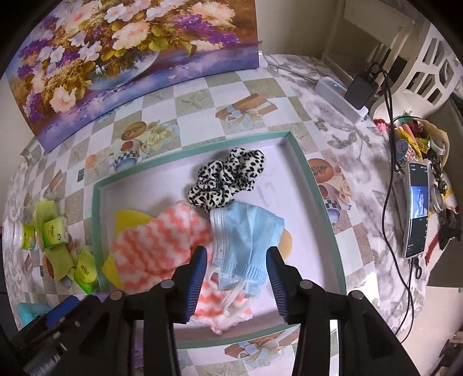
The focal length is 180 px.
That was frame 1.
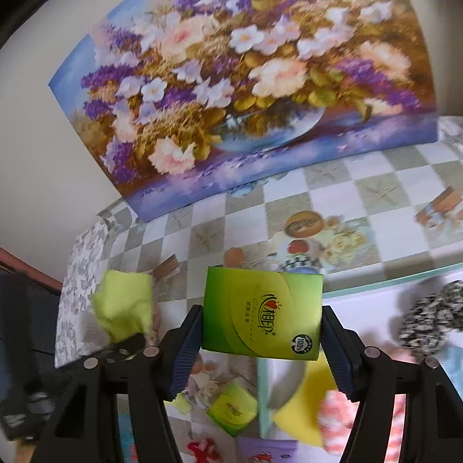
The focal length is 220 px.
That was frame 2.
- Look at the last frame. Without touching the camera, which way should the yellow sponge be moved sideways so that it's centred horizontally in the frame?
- left
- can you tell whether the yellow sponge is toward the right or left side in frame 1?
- left
